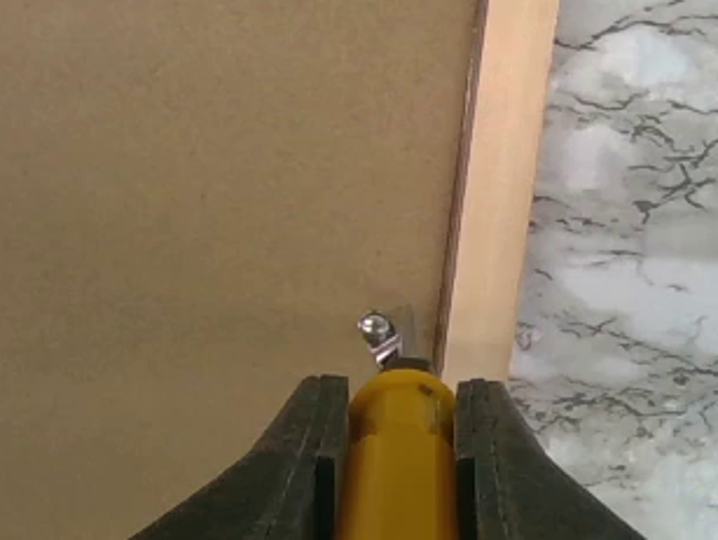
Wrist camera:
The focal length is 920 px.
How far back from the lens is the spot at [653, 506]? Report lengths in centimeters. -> 22.8 cm
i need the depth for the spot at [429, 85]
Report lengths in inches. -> 8.1 in
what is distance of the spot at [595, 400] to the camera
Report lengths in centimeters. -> 22.4 cm
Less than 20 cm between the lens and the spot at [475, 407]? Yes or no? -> Yes
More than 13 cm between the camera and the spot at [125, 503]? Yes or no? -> Yes
